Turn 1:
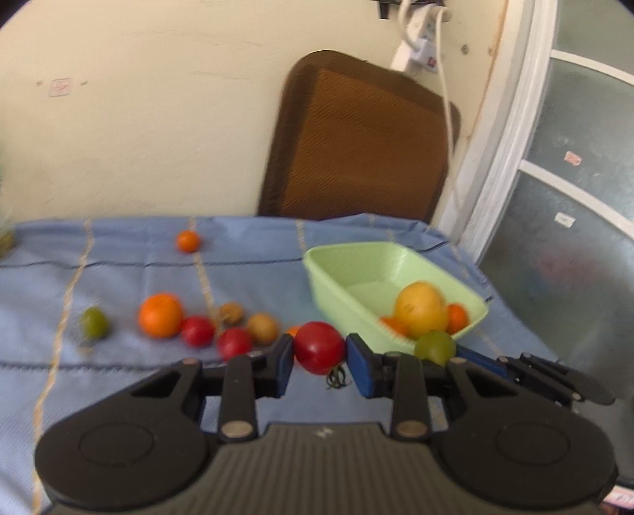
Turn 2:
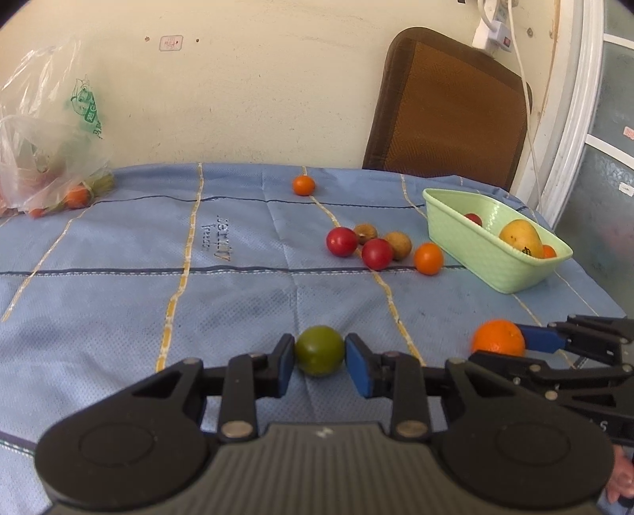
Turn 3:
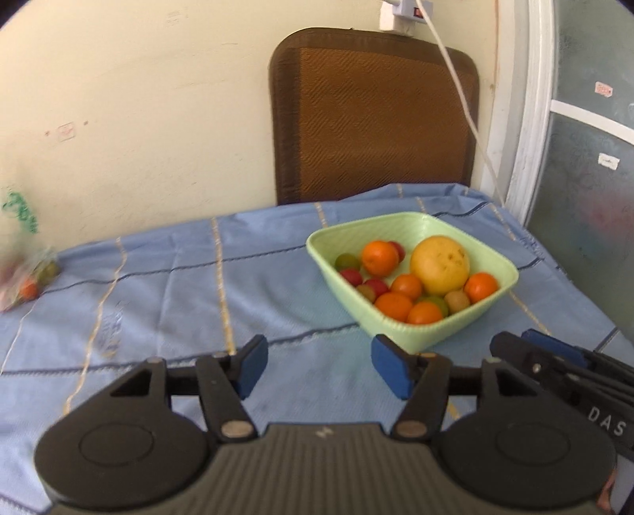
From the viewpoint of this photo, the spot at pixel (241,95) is 34.8 cm away.
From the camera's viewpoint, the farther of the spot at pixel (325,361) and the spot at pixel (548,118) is the spot at pixel (548,118).
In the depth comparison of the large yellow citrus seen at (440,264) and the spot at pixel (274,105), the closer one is the large yellow citrus seen at (440,264).
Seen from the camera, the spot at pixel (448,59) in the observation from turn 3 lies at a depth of 28.9 cm.
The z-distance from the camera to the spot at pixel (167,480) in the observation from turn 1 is 3.9 cm.
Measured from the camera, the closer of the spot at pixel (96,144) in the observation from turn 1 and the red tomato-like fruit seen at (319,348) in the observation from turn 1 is the red tomato-like fruit seen at (319,348) in the observation from turn 1.
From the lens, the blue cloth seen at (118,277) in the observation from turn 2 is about 19.1 cm away.
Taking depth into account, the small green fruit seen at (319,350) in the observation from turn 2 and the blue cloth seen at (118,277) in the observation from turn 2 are 16.9 cm apart.
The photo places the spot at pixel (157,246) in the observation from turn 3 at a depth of 39.2 cm.
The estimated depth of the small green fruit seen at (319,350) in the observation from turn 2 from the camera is 14.5 cm.
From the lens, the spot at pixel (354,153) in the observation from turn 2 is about 46.4 cm away.
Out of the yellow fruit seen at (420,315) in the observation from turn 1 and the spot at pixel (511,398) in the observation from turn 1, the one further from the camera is the yellow fruit seen at (420,315) in the observation from turn 1.
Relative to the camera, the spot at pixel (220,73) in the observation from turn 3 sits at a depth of 31.9 cm.
